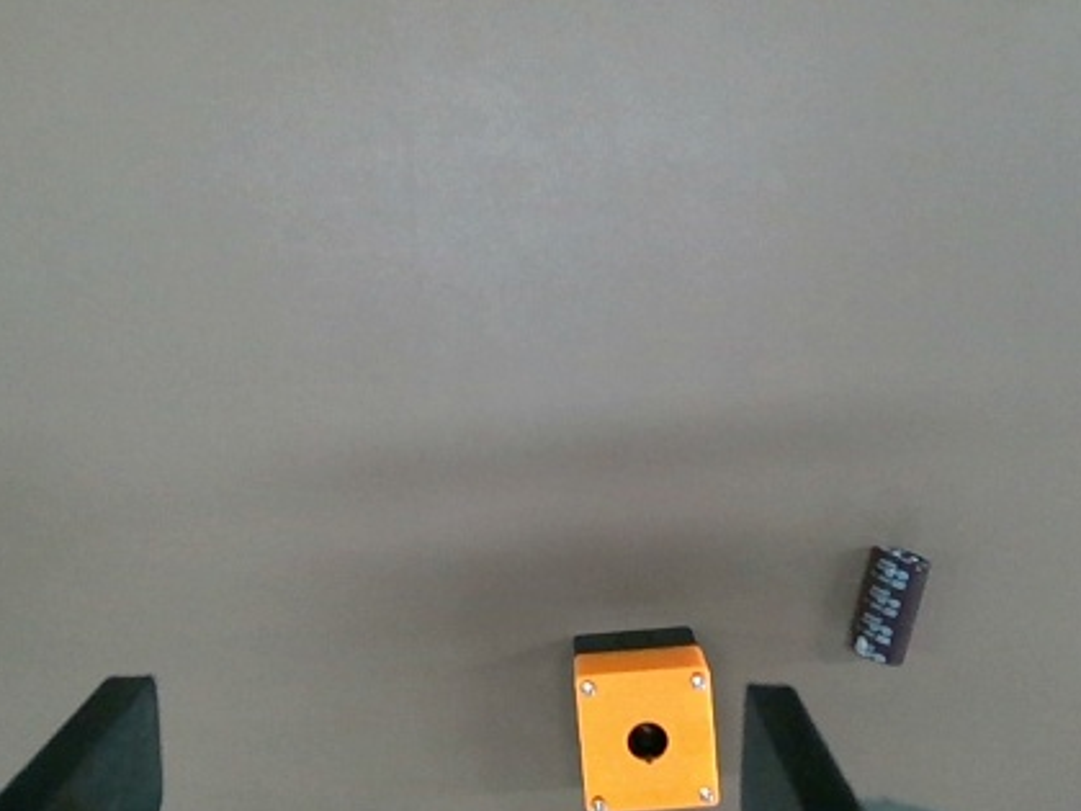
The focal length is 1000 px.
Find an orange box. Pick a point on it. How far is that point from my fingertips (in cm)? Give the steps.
Where the fingertips would meet: pixel (460, 709), depth ≈ 16.4 cm
Orange box: pixel (642, 678), depth ≈ 53.2 cm
Ahead = object depth - fingertip depth = 53.2 - 16.4 = 36.8 cm
Right of the fingertips ≈ 7.3 cm
Down from the fingertips ≈ 11.8 cm
Distance = sqrt(ahead^2 + right^2 + down^2) = sqrt(36.8^2 + 7.3^2 + 11.8^2) = 39.3 cm
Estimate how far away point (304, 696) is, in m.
0.60
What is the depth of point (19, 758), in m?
0.61
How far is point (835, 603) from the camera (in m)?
0.59
